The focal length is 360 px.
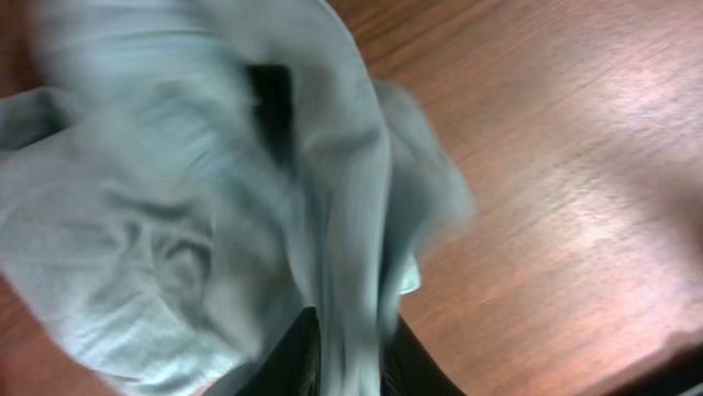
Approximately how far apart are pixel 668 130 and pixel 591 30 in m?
0.088

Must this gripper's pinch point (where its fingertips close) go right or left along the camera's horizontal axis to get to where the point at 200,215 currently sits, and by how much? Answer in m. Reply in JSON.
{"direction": "left", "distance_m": 0.094}

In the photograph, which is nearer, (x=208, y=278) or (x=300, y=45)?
(x=300, y=45)

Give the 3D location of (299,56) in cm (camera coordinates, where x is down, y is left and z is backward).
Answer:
(-7.9, 3.0, -19.8)

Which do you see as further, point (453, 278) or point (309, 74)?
point (453, 278)

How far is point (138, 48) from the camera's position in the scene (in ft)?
0.630

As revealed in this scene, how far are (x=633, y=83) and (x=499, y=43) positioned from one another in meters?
0.092

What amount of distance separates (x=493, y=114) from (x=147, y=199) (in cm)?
21.9

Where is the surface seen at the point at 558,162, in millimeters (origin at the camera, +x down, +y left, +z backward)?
(-24, -135, -233)

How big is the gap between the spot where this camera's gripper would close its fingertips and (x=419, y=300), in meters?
0.172

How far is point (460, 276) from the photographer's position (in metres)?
0.253

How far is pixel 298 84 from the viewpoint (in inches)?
7.98

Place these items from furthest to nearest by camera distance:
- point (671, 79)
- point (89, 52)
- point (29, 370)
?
point (29, 370) > point (671, 79) > point (89, 52)

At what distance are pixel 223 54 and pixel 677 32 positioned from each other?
0.270 meters

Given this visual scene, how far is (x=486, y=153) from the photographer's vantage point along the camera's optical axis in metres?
0.227

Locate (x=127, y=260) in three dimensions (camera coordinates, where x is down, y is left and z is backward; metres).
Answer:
(0.039, 0.143, -0.225)

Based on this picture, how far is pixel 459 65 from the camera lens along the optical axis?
21.1cm

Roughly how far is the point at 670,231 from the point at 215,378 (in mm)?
345

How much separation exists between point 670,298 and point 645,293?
0.023 metres

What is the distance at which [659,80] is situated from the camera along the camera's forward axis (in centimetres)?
22.2

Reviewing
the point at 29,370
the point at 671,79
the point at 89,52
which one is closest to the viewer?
the point at 89,52

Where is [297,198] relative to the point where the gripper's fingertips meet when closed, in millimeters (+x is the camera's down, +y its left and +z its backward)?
(-34, 33, -124)

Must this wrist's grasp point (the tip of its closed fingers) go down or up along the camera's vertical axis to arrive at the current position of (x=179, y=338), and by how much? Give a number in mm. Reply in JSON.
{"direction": "down", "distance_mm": 62}

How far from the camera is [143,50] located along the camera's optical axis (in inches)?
7.57

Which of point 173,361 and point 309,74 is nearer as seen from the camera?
point 309,74

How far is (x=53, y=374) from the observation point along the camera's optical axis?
252 millimetres

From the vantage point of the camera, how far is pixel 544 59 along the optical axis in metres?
0.213
